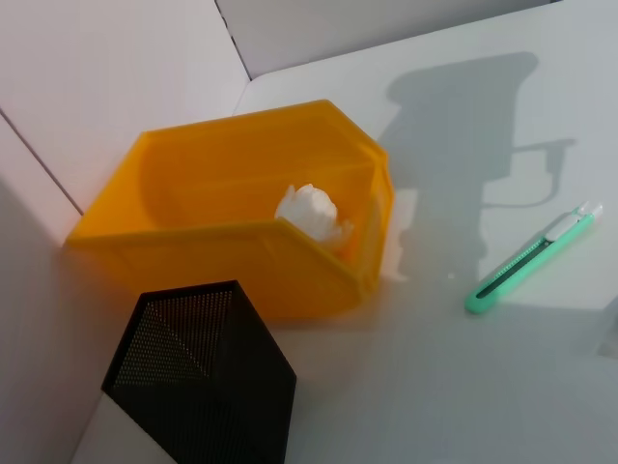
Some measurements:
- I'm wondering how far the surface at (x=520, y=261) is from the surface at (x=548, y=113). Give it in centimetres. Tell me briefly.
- Straight line: 18.8 centimeters.
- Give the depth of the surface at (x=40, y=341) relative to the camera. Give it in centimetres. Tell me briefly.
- 43.0 centimeters, roughly.
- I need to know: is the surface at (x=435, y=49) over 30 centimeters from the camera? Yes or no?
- yes
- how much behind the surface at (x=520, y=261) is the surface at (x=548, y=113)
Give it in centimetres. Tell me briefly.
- My estimate is 11.8 centimeters.
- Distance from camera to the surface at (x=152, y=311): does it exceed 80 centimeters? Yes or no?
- no
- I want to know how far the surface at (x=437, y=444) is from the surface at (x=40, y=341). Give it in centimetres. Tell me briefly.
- Approximately 28.5 centimeters.
